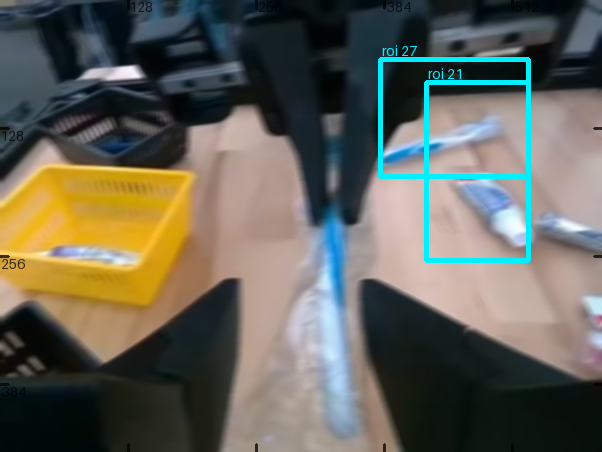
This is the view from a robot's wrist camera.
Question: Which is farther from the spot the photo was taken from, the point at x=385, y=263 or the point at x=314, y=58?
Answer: The point at x=385, y=263.

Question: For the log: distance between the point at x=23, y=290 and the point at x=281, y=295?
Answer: 215mm.

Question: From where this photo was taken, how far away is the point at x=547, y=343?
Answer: 274mm.

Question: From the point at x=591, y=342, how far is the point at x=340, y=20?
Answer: 239mm.

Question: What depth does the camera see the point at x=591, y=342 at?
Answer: 259mm.

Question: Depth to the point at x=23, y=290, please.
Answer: 314mm.

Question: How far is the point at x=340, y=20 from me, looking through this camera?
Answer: 167mm.

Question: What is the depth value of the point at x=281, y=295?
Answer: 306mm.

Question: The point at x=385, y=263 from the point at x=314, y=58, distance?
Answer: 195mm.

